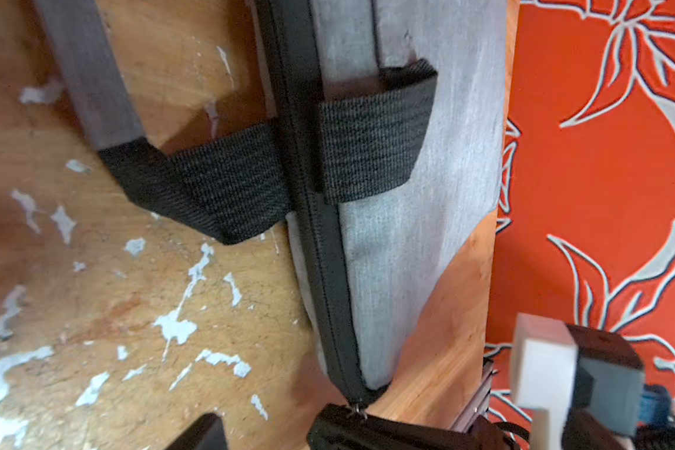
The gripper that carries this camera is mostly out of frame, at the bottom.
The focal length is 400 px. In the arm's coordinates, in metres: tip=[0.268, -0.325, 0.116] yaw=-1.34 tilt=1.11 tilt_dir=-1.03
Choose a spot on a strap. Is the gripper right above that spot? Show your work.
Strap: pixel (373, 129)
Where the gripper would land: (143, 336)
Error right in the picture ≈ 0.061 m
Error up in the picture ≈ 0.066 m
Picture right, in the arm's axes = (cos(yaw), sin(yaw)) = (cos(-1.34), sin(-1.34)) = (0.229, -0.973)
Picture up, in the arm's axes = (-sin(yaw), cos(yaw)) = (0.973, 0.229)
Move = error right · picture right + error up · picture up = 0.061 · (0.229, -0.973) + 0.066 · (0.973, 0.229) = (0.078, -0.044) m
New position = tip + move = (0.268, -0.325) + (0.078, -0.044) = (0.346, -0.369) m
Distance to move = √(0.078² + (-0.044)²) = 0.090 m
Lined up (within 0.02 m)? 0.090 ≥ 0.02, so no
